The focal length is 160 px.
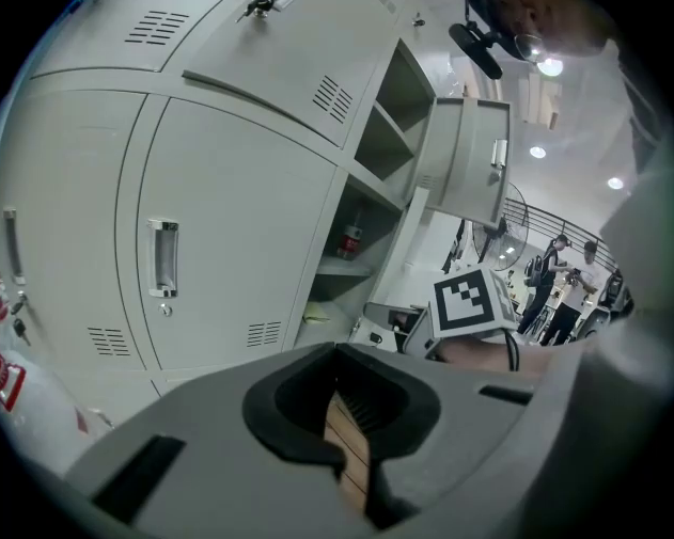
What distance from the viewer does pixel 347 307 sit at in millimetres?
655

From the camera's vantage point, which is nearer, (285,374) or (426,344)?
(285,374)

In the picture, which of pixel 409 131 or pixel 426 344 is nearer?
pixel 426 344

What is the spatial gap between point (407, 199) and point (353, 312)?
454mm

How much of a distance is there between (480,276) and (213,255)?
1.035ft

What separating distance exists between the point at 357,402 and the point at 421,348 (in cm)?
9.9

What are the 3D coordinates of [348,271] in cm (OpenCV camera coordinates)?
(3.7, 0.7, 50.3)

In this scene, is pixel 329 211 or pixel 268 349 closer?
pixel 329 211

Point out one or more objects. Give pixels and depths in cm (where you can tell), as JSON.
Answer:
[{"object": "closed locker door", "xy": [230, 242], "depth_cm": 20.2}, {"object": "recessed handle", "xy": [161, 258]}]

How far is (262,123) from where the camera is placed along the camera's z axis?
0.154m

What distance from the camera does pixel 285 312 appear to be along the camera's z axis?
31.8cm

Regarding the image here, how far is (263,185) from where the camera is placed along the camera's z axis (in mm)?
196

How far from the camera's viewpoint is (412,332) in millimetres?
159

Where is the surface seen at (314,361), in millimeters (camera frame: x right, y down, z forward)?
(-12, 51, 82)

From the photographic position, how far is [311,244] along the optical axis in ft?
0.957

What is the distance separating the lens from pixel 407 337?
0.161m

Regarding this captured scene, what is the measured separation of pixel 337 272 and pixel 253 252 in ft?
0.890

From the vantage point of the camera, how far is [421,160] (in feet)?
1.332
